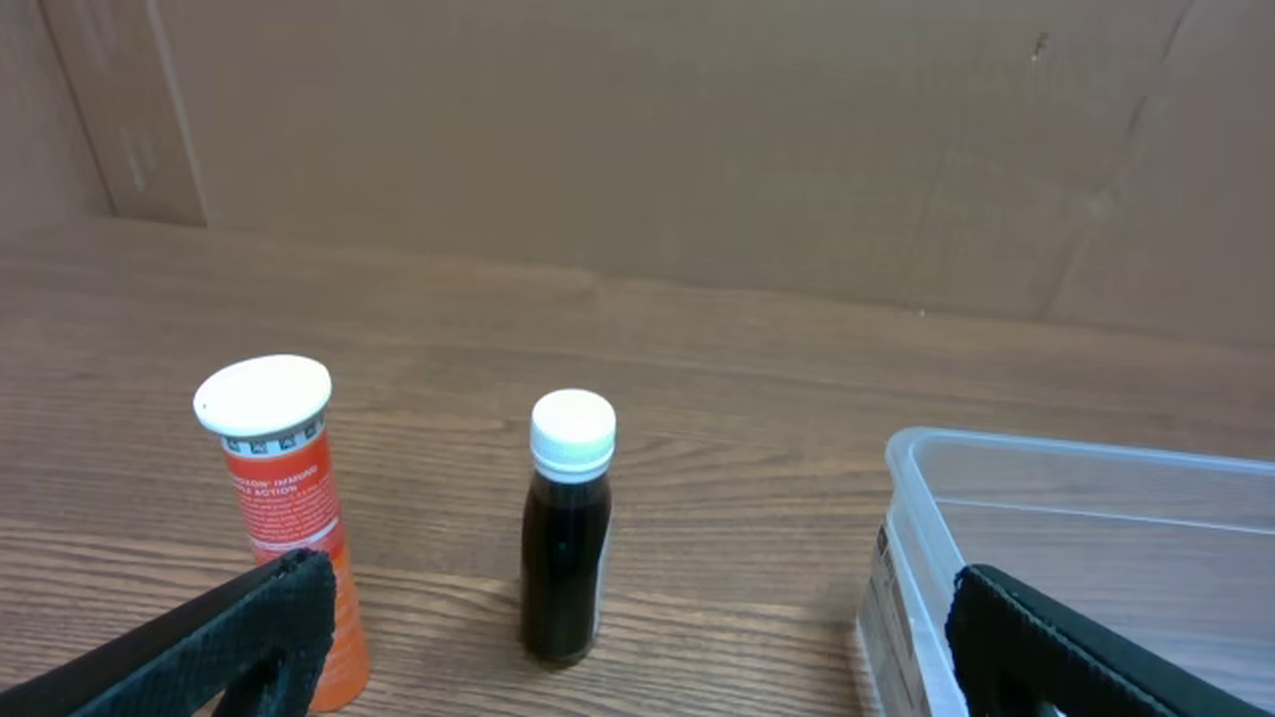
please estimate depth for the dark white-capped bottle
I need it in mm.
223

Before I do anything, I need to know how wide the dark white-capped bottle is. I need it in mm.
30

